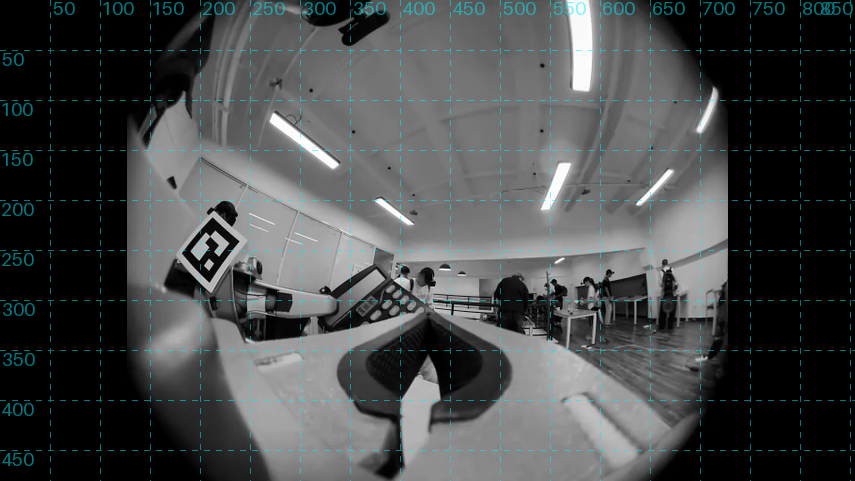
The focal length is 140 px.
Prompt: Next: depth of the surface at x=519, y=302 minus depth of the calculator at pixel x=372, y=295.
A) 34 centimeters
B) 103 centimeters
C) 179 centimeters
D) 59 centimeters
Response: C

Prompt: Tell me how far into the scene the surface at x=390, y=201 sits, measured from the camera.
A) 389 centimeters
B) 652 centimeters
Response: A

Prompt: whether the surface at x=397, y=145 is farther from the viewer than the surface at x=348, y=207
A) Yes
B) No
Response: B

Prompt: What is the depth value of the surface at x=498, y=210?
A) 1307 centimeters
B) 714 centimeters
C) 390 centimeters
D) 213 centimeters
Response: C

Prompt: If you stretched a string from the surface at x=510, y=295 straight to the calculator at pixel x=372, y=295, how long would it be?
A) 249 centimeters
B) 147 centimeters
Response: A

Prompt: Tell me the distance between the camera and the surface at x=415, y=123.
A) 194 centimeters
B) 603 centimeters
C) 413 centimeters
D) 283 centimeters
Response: A

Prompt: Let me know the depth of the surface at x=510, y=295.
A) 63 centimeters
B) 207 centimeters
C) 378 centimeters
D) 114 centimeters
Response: B

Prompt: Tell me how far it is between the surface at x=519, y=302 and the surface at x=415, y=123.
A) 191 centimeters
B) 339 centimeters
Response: B

